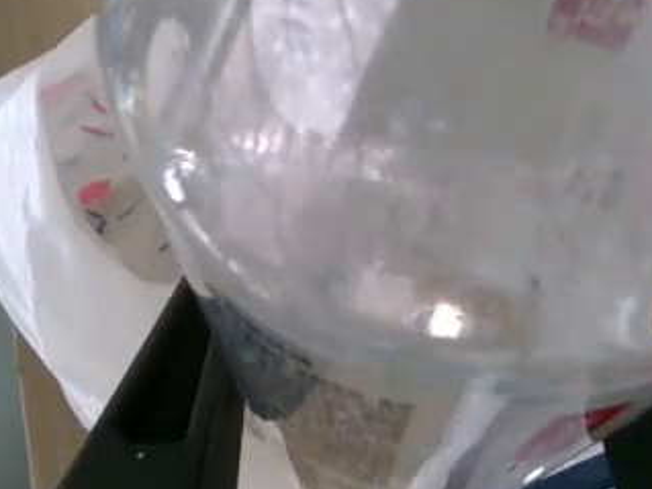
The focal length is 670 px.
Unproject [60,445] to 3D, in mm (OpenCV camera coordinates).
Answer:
(-113, 86, 285)

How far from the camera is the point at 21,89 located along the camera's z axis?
0.713 ft

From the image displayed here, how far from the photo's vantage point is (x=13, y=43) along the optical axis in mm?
411

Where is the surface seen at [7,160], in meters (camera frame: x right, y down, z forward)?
(-0.100, -0.026, 0.214)

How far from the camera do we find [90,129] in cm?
30.9

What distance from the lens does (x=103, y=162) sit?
1.057 feet

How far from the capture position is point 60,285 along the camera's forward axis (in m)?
0.20

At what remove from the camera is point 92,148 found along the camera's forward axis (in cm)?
31.3

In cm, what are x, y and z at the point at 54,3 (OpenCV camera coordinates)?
(-17.1, -15.2, 43.0)

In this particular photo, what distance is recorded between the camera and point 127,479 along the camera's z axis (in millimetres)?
74

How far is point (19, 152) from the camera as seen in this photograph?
210mm

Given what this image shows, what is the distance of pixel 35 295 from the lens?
0.666 ft
